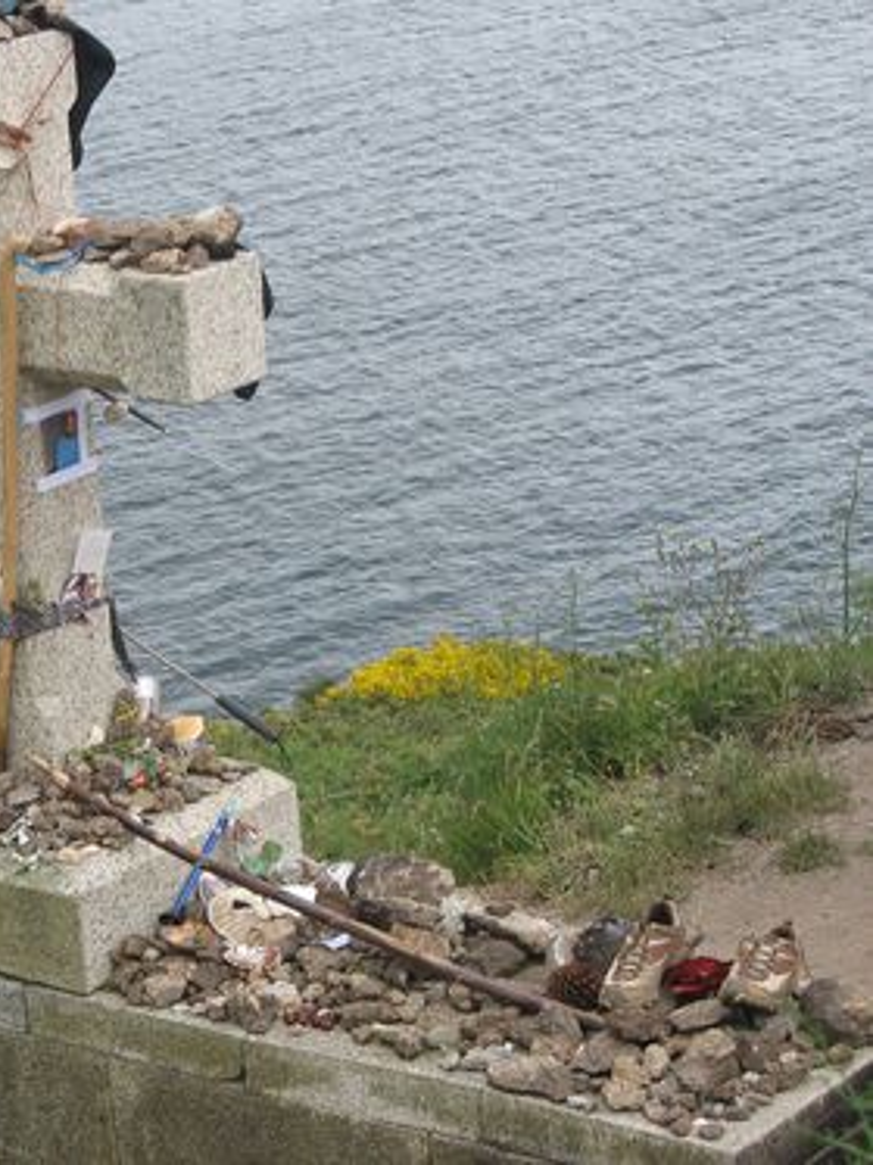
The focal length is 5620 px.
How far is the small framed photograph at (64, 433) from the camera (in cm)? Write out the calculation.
Edge pixels: (59, 396), (59, 486)
True size across the view ≈ 23.9 cm
Apparent size = 486 − 396 = 90 px
Distance = focal length × true size ÷ apparent size = 5620 × 23.9 ÷ 90 = 1492.4 cm
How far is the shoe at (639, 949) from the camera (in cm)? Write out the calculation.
Edge pixels: (675, 902), (611, 1011)
True size across the view ≈ 30.2 cm
Apparent size = √((675 − 611)² + (1011 − 902)²) = 126 px
Distance = focal length × true size ÷ apparent size = 5620 × 30.2 ÷ 126 = 1347.0 cm
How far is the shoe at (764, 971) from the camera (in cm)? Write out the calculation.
Edge pixels: (772, 925), (772, 1012)
True size across the view ≈ 20.5 cm
Apparent size = 1012 − 925 = 87 px
Distance = focal length × true size ÷ apparent size = 5620 × 20.5 ÷ 87 = 1324.3 cm
